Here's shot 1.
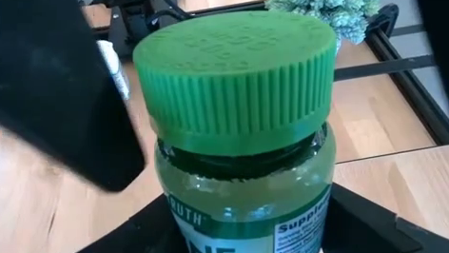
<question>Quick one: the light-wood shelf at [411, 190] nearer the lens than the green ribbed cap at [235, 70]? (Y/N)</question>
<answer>N.</answer>
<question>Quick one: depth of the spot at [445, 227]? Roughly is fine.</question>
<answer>0.27 metres.</answer>
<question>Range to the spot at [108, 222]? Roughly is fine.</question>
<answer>0.36 metres.</answer>
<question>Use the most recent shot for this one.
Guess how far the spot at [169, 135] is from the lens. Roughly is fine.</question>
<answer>0.06 metres.</answer>
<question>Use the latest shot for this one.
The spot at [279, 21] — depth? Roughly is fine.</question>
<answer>0.08 metres.</answer>
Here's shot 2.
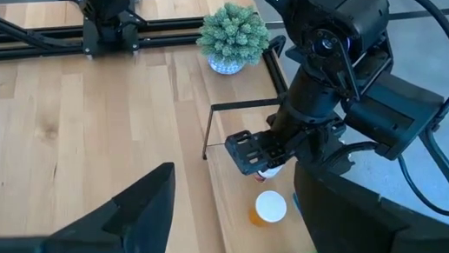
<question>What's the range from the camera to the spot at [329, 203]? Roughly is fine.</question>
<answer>0.08 metres.</answer>
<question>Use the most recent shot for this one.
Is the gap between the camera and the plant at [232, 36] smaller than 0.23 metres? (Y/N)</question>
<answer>N.</answer>
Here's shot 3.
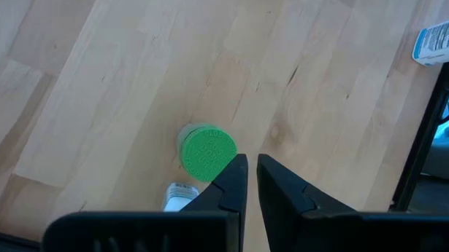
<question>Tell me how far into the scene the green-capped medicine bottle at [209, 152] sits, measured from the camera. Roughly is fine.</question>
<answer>0.19 metres.</answer>
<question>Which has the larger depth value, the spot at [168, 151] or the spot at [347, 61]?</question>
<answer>The spot at [347, 61].</answer>
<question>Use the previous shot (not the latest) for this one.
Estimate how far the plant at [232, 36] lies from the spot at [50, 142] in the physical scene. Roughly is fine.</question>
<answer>0.42 metres.</answer>
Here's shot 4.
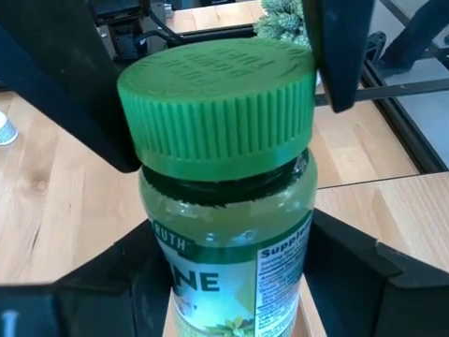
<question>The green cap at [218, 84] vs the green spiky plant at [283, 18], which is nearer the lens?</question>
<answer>The green cap.</answer>
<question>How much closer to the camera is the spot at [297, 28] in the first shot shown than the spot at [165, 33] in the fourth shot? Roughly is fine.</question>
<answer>0.44 metres.</answer>
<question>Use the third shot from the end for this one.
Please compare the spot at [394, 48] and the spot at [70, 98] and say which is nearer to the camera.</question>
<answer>The spot at [70, 98].</answer>
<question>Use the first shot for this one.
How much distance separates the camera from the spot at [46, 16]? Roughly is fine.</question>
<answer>0.06 metres.</answer>
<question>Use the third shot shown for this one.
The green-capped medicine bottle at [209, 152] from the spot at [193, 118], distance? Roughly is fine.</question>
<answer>0.10 metres.</answer>
